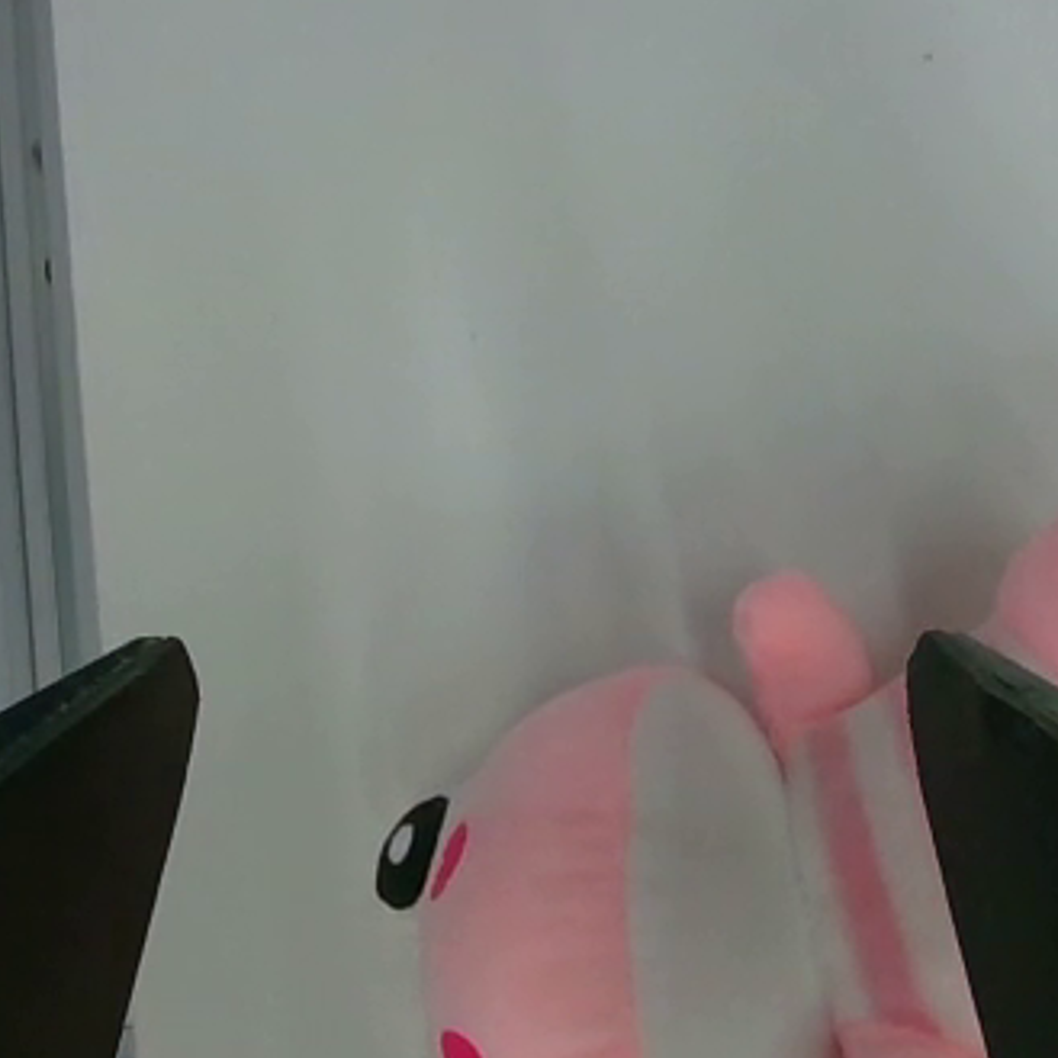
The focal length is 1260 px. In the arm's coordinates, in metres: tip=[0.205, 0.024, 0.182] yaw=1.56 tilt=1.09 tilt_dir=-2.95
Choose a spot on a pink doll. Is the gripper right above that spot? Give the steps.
Pink doll: pixel (702, 1027)
Spot straight below the gripper: (770, 702)
Error right in the image ~ -0.005 m
Error up in the image ~ -0.058 m
Image right, in the arm's axes = (cos(yaw), sin(yaw)) = (cos(1.56), sin(1.56)) = (0.011, 1.000)
Image up, in the arm's axes = (-sin(yaw), cos(yaw)) = (-1.000, 0.011)
Move = error right * image right + error up * image up = -0.005 * (0.011, 1.000) + (-0.058) * (-1.000, 0.011) = (0.058, -0.006) m
Target = tip + move = (0.205, 0.024) + (0.058, -0.006) = (0.263, 0.018) m
Length of the move = sqrt(0.058**2 + (-0.006)**2) = 0.058 m
Lined up (within 0.02 m)? 0.058 >= 0.02, so no
